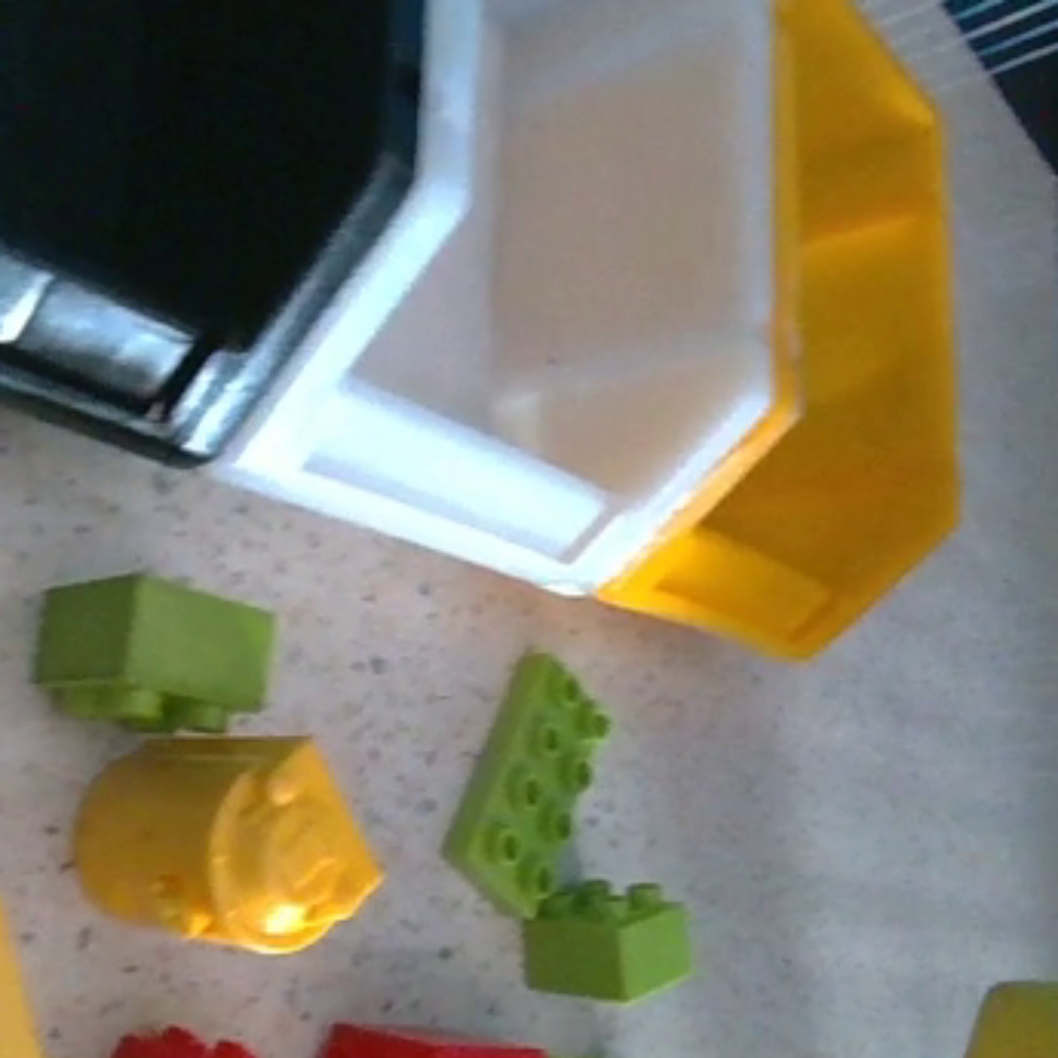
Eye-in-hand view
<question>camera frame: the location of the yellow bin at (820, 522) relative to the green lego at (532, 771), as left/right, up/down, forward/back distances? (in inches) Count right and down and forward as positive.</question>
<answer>(+4, -3, +3)</answer>
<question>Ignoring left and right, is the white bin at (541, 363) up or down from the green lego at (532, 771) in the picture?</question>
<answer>up</answer>
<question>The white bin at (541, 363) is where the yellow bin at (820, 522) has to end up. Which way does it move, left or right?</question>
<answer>left</answer>
